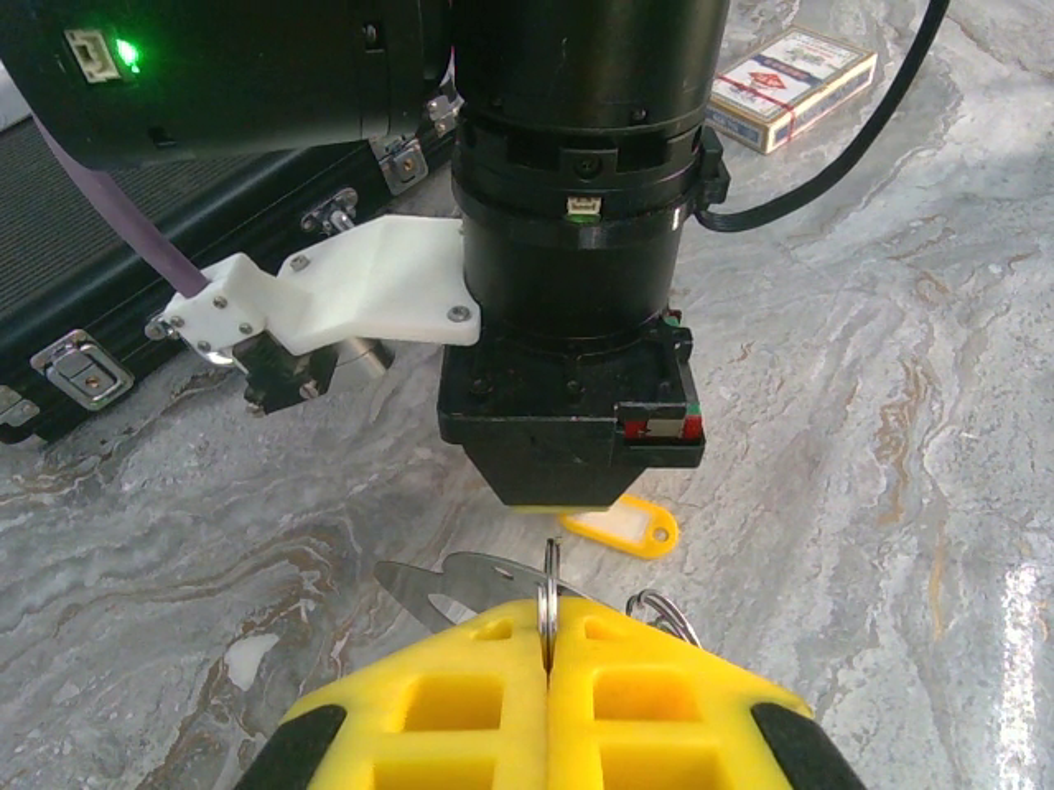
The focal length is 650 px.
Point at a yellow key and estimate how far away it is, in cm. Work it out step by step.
Location: (620, 527)
Endpoints: (612, 547), (630, 496)
Span in the image = sqrt((630 - 612)^2 + (547 - 496)^2) = 54 px
Actual span: about 2.1 cm
Depth = focal length * actual span / span in the image = 650 * 2.1 / 54 = 25.3 cm
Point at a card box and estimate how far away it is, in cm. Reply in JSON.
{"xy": [791, 89], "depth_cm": 35.5}
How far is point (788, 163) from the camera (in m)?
0.348
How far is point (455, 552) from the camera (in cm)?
25.6
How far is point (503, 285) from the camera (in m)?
0.154
